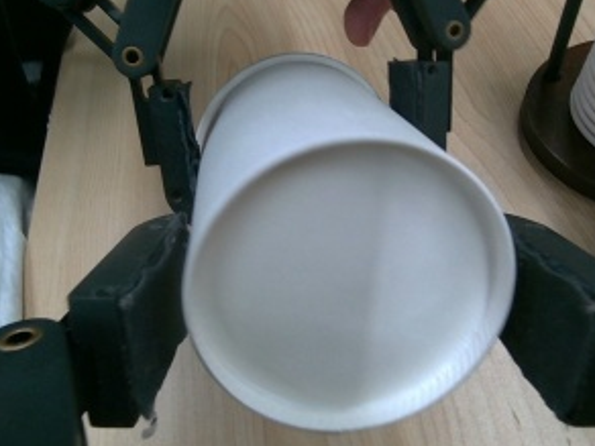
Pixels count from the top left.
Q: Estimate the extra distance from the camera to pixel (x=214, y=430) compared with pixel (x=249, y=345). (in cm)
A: 9.7 centimetres
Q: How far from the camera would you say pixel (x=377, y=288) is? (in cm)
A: 7.5 centimetres
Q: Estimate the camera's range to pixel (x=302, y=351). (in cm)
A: 7.7 centimetres
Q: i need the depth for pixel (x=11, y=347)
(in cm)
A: 6.3 centimetres
